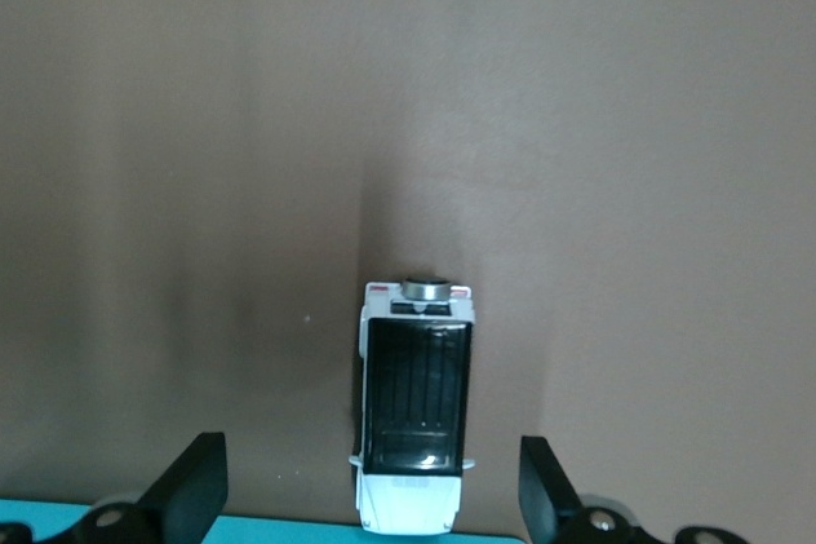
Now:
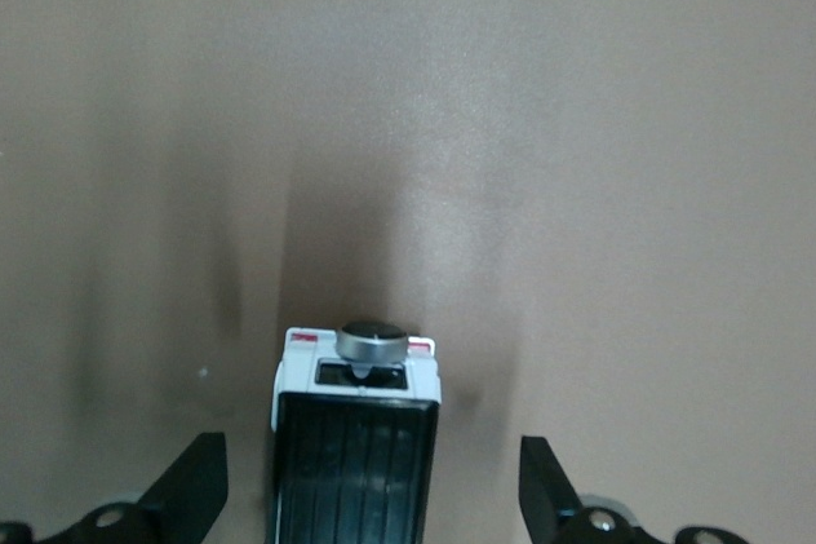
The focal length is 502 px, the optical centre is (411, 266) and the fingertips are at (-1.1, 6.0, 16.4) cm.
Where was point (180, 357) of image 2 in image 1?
[291, 308]
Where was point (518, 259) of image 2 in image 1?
[531, 228]
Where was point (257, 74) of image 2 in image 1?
[336, 106]
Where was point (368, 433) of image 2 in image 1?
[427, 343]
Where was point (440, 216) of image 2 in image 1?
[471, 198]
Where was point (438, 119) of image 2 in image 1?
[465, 128]
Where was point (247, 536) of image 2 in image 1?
[341, 437]
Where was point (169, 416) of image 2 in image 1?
[285, 348]
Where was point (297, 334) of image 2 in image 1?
[374, 286]
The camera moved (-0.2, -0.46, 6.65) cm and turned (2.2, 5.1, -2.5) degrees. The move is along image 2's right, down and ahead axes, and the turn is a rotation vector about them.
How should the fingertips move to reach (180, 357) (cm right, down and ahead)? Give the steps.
In image 1: (291, 308)
Lens distortion: small
With the camera's turn undone = (291, 308) rotated by (-2.2, -5.1, 2.5) degrees = (240, 322)
Shift in x = 240 - 180 = 60 px
Pixels from centre = 240 - 411 = -171 px
Depth = (focal length × move right - pixels from centre × move ahead) / shift = (502 × (-0.2) - (-171) × 6.65) / 60 = (-100.4 - (-1137.15)) / 60 = 1036.75 / 60 = 17.3 cm
Right of the camera = (x - centre x) × depth / focal length = (180 - 411) × 17.3 / 502 = -8.0 cm
Down from the camera = (y - centre y) × depth / focal length = (357 - 266) × 17.3 / 502 = 3.1 cm
Offset = (right, down, depth) - fingertips = (-8.0, 3.1, 17.3) - (-1.1, 6.0, 16.4) = (-6.9, -2.9, 0.9) cm
If I closed now, would that point be between the fingertips? no
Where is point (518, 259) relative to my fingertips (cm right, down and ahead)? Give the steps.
In image 1: (531, 228)
Lens distortion: small
With the camera's turn undone = (531, 228) rotated by (-2.2, -5.1, 2.5) degrees = (486, 252)
Shift in x = 486 - 518 = -32 px
Pixels from centre = 486 - 411 = 75 px
Depth = (focal length × move right - pixels from centre × move ahead) / shift = (502 × (-0.2) - 75 × 6.65) / (-32) = (-100.4 - 498.75) / (-32) = -599.15 / (-32) = 18.7 cm
Right of the camera = (x - centre x) × depth / focal length = (518 - 411) × 18.7 / 502 = 4.0 cm
Down from the camera = (y - centre y) × depth / focal length = (259 - 266) × 18.7 / 502 = -0.3 cm
Offset = (right, down, depth) - fingertips = (4.0, -0.3, 18.7) - (-1.1, 6.0, 16.4) = (5.1, -6.3, 2.3) cm
If I closed now, would that point be between the fingertips? no
